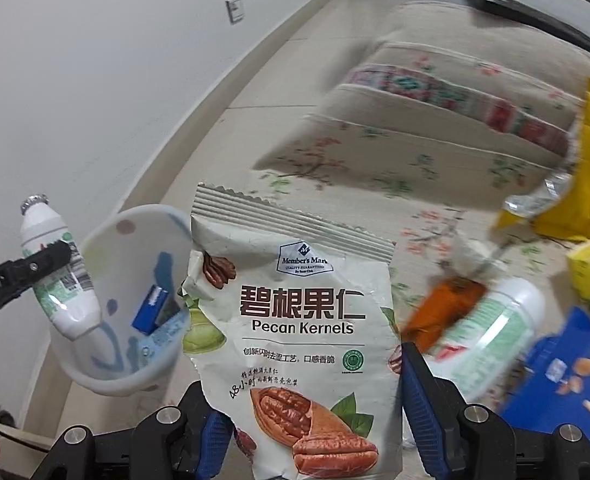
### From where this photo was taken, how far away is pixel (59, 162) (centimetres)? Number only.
52.6

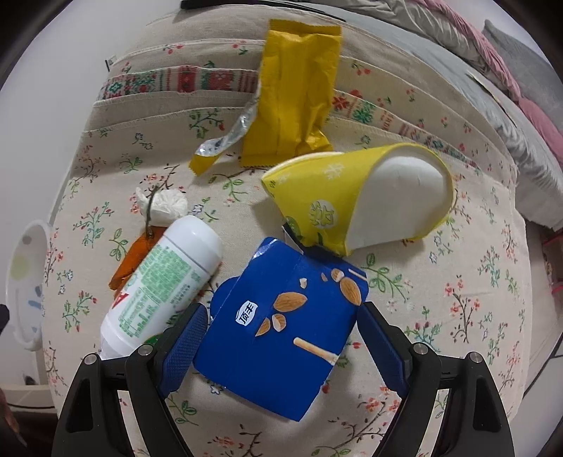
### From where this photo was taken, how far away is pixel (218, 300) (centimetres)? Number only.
11.5

